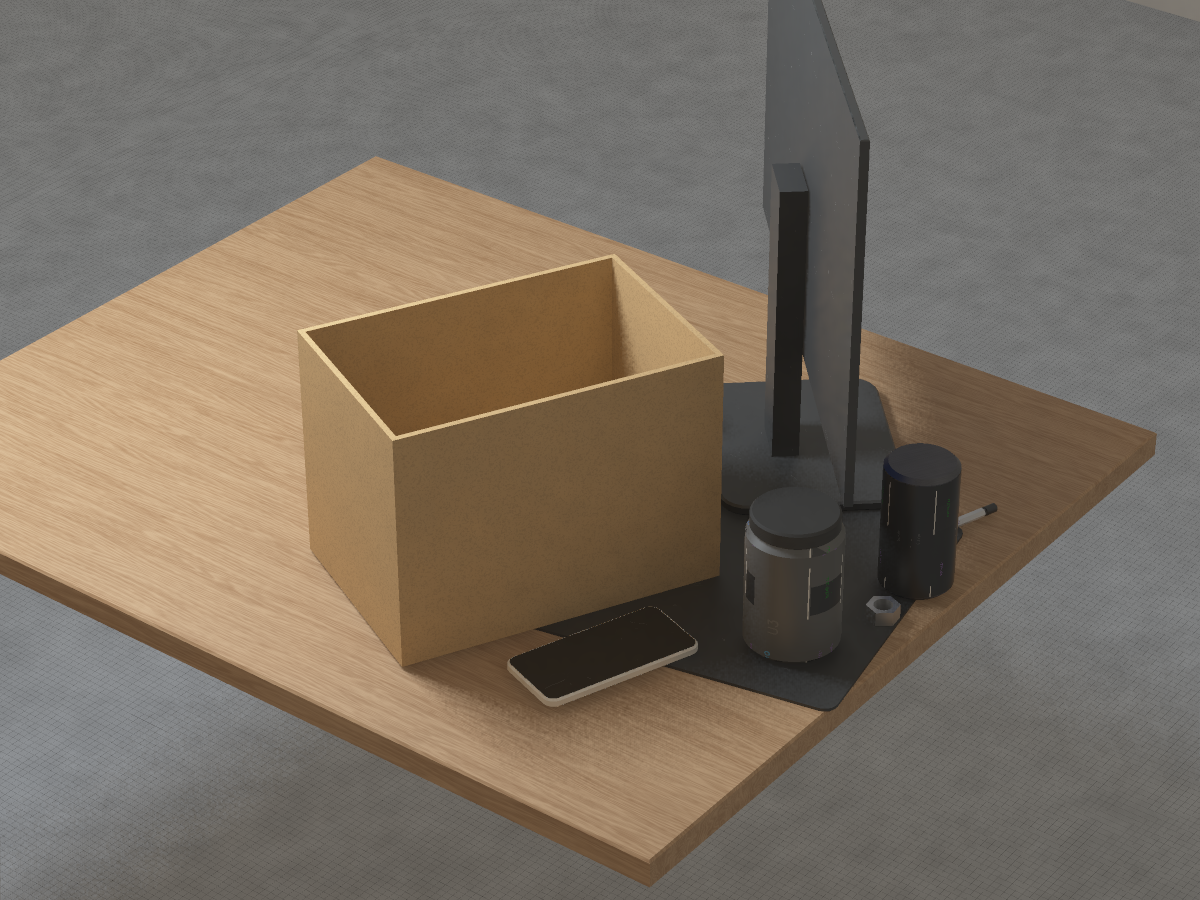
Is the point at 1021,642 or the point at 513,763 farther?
the point at 1021,642

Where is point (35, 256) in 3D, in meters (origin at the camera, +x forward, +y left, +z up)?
(4.814, 0.851, 0.292)

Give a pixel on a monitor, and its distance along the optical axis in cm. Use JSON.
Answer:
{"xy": [809, 286], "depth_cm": 280.3}

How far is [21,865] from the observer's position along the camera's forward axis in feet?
11.75

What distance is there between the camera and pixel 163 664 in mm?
3912

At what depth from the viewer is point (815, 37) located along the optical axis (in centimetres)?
269.6

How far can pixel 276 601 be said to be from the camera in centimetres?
273.8

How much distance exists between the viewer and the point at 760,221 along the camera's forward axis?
490.5cm

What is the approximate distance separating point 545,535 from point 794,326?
340 mm

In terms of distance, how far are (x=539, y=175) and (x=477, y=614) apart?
244.6 centimetres

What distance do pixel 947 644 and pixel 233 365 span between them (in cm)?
120.9

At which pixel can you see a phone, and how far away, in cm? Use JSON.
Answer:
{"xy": [601, 656], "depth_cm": 264.8}

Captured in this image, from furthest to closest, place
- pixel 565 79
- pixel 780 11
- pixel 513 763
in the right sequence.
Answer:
pixel 565 79, pixel 780 11, pixel 513 763

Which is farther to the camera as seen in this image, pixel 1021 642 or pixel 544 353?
pixel 1021 642

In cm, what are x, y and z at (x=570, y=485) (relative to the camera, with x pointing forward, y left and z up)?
(264.1, 2.4, -2.9)

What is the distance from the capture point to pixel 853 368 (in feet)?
8.47

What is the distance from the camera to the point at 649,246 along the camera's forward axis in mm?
4836

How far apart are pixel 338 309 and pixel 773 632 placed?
2.411 ft

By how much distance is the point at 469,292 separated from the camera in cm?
274.4
